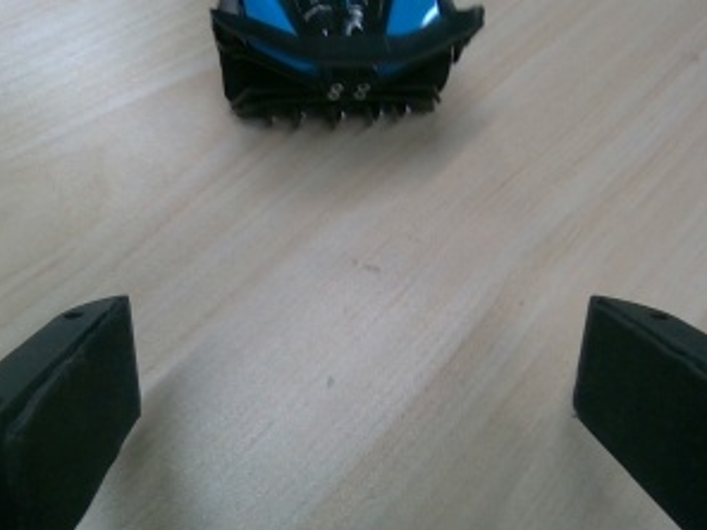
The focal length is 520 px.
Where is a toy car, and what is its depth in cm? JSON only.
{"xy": [333, 58], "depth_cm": 12.4}
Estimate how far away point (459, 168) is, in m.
0.148
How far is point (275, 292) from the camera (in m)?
0.125
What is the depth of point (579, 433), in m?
0.110
